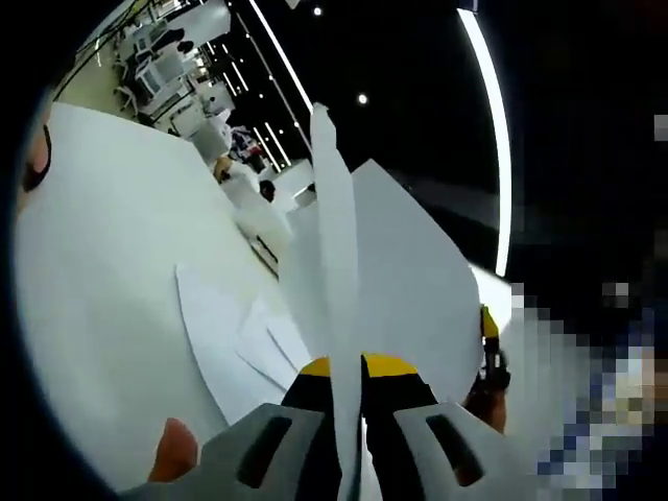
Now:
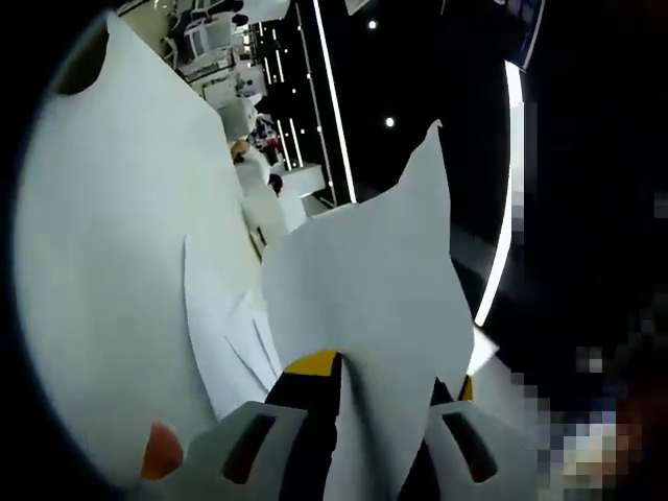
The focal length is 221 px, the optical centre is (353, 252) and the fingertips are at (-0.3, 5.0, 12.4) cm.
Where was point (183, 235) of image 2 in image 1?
[173, 265]
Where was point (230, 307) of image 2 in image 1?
[238, 321]
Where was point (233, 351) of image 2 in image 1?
[247, 364]
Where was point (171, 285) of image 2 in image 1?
[170, 314]
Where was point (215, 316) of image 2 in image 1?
[222, 334]
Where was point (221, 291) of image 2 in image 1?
[227, 308]
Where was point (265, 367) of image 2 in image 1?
[287, 372]
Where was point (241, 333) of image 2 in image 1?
[254, 344]
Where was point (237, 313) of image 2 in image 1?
[247, 325]
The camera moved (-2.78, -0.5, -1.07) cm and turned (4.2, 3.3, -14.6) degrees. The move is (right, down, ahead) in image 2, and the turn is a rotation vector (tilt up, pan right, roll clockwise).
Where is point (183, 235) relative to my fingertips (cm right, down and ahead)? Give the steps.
In image 1: (173, 265)
Lens distortion: too large to triangulate
Depth by eye ≈ 18.7 cm
Right of the camera ≈ -18.5 cm
Down from the camera ≈ -1.8 cm
From the fingertips = (right, down, depth) - fingertips = (-18.5, -1.8, 18.7) - (-0.3, 5.0, 12.4) = (-18.2, -6.8, 6.3) cm
Between the fingers? no
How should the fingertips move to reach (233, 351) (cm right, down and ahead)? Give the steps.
In image 1: (247, 364)
Lens distortion: too large to triangulate
Depth by eye ≈ 20.5 cm
Right of the camera ≈ -13.6 cm
Down from the camera ≈ 11.3 cm
From the fingertips = (right, down, depth) - fingertips = (-13.6, 11.3, 20.5) - (-0.3, 5.0, 12.4) = (-13.3, 6.3, 8.1) cm
Between the fingers? no
